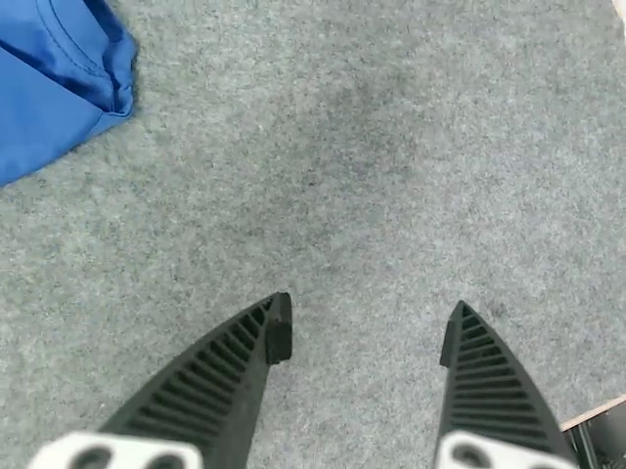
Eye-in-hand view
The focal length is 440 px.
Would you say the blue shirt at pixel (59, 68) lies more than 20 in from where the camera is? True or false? False.
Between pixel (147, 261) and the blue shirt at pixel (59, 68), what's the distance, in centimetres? 13.1 cm.
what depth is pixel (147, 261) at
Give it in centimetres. 28.6 cm.
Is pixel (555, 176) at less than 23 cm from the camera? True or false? False.
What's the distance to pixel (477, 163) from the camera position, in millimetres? 346 mm.
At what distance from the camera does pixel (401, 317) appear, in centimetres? 32.3 cm.
